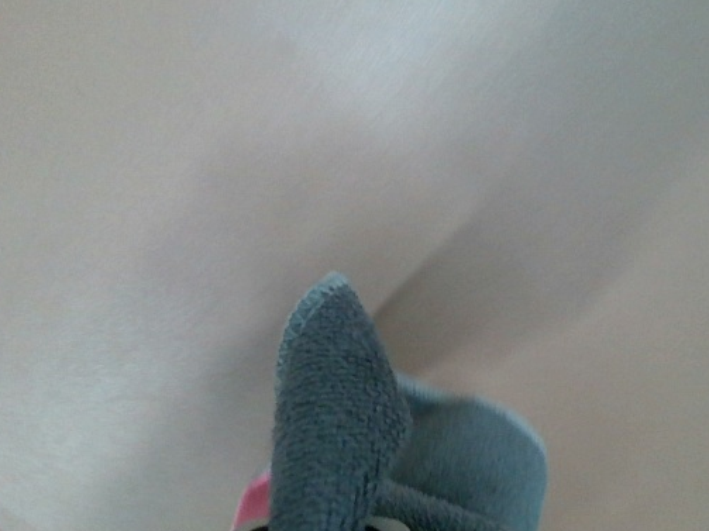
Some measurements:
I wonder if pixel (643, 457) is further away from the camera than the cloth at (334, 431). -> yes
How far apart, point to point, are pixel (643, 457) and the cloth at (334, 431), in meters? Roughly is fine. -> 0.24 m
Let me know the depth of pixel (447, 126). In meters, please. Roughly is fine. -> 0.24 m
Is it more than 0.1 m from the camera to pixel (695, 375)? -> yes
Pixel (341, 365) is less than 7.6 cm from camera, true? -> no
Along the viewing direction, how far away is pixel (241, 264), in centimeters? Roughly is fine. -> 26 cm
